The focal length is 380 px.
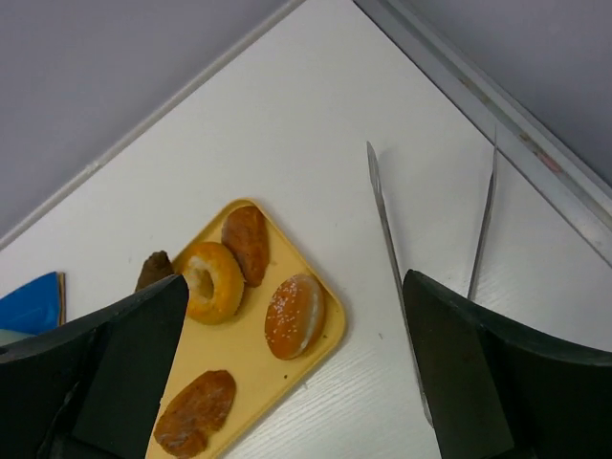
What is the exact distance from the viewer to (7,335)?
0.52 m

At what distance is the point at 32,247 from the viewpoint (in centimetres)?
62.1

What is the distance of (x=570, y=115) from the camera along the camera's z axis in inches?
13.29

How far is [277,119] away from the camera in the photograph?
49.5cm

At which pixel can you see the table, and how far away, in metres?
[316, 124], 0.467 metres

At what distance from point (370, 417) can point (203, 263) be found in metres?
0.23

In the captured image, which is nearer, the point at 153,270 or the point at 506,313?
the point at 506,313

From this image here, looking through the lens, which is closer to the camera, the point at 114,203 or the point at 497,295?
the point at 497,295

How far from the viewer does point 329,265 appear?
0.40 meters

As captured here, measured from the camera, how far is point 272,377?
388 mm

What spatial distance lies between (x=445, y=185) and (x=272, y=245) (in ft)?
0.65

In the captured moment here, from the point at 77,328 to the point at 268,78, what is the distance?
49.4 centimetres

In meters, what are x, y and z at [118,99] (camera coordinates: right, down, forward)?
(-0.291, -0.203, 0.573)

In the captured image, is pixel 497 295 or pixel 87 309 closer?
pixel 497 295

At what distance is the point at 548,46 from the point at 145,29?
1.587 ft

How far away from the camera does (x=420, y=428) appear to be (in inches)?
12.72

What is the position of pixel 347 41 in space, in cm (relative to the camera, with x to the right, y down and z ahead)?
(5.2, -24.8, 48.9)

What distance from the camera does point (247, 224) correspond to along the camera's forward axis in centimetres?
43.7
